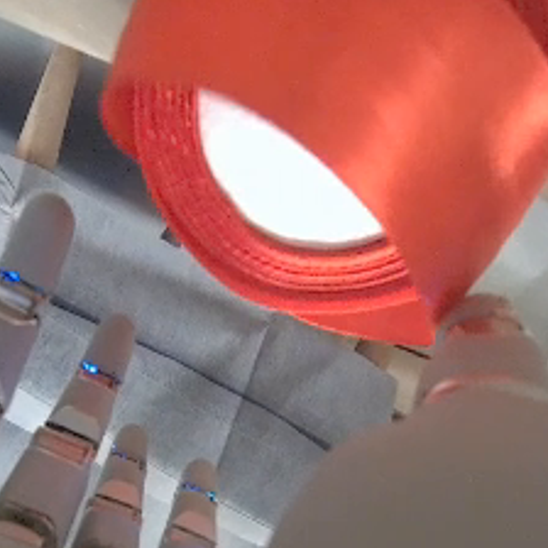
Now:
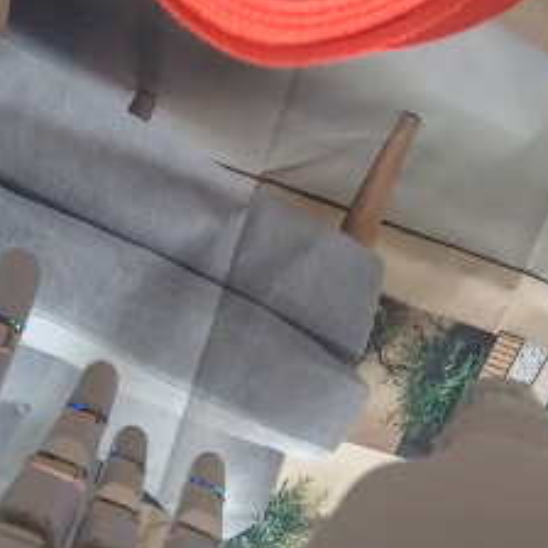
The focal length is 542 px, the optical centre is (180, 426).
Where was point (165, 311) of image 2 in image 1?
[185, 417]
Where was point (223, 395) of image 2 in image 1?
[238, 499]
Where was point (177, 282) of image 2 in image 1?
[198, 390]
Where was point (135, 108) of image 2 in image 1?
[167, 237]
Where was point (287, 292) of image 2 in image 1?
[302, 405]
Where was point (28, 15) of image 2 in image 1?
[75, 155]
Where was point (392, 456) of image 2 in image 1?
out of view
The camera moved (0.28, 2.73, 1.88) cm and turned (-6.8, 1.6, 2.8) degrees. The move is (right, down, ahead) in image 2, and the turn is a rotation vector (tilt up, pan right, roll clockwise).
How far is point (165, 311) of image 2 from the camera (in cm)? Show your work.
Same point in image 1: (185, 417)
Lens distortion: small, but non-square pixels can throw off triangulation
Depth ≈ 48.4 cm
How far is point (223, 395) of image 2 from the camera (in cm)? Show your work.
Same point in image 1: (238, 499)
Lens distortion: small, but non-square pixels can throw off triangulation
Depth ≈ 49.0 cm
